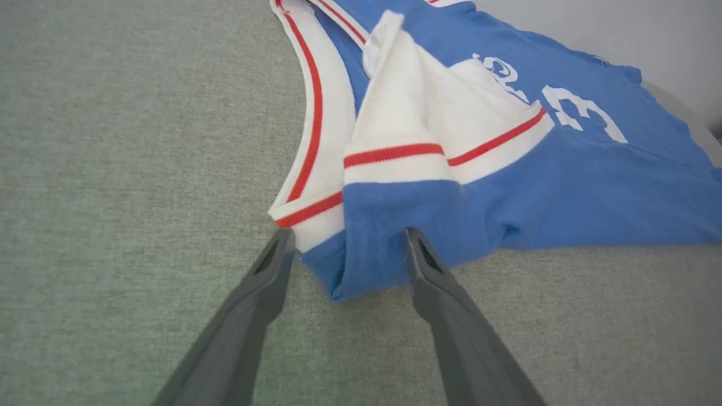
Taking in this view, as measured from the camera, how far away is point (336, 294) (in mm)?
106

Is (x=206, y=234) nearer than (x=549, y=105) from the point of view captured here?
Yes

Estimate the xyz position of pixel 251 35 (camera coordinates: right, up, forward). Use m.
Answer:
(-0.066, 0.098, 0.168)

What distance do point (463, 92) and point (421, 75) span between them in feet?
0.104

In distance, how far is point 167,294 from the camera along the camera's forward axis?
0.096m

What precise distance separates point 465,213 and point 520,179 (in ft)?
0.155

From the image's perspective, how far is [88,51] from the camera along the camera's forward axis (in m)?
0.133

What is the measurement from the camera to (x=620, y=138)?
23.4cm

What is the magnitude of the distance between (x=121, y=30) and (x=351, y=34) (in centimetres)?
13.1

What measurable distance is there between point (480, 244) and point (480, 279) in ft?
0.068

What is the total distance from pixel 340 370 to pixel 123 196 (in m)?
0.107

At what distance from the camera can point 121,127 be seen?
117 mm

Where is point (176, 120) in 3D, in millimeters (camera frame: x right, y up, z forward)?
(-84, 34, 126)

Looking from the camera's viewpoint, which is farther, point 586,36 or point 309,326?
point 586,36

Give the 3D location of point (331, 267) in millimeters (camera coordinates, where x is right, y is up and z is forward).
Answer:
(-11, -28, 108)

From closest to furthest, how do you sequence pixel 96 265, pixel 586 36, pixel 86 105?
pixel 96 265 → pixel 86 105 → pixel 586 36

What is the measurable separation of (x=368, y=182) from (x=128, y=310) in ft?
0.309

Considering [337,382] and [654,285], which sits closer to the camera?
[337,382]

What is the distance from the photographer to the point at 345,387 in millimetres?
101

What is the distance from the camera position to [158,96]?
0.129 metres

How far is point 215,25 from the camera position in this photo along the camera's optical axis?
16.5 centimetres

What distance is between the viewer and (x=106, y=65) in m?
0.131

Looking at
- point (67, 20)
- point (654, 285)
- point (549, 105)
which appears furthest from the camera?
point (549, 105)
